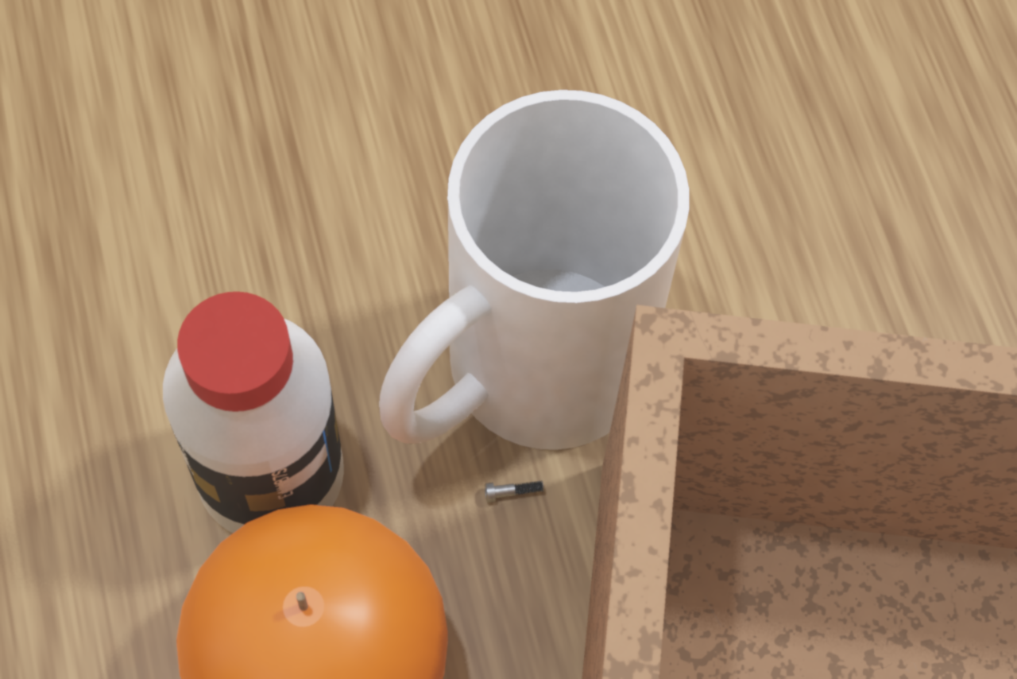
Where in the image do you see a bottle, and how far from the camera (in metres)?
(252, 410), 0.478 metres

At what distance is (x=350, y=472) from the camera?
563 millimetres

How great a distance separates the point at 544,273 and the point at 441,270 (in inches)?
1.38

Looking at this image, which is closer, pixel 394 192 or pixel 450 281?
pixel 450 281

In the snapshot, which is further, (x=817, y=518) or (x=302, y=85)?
(x=302, y=85)

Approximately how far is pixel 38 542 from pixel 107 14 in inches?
7.80

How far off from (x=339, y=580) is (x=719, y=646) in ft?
0.428

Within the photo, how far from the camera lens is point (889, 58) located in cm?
63.3

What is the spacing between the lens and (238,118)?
0.616 meters

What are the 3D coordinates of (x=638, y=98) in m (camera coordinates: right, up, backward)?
(0.046, 0.085, -0.623)

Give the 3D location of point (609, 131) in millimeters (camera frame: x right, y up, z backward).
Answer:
(29, 60, -503)

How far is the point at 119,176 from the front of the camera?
0.605 meters

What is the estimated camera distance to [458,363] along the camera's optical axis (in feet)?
1.812

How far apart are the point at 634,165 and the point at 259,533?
150mm

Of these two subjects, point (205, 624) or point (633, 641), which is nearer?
point (633, 641)

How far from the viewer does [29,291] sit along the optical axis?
1.923ft

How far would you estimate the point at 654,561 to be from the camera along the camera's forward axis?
1.405 feet

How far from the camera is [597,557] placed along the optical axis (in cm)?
52.0
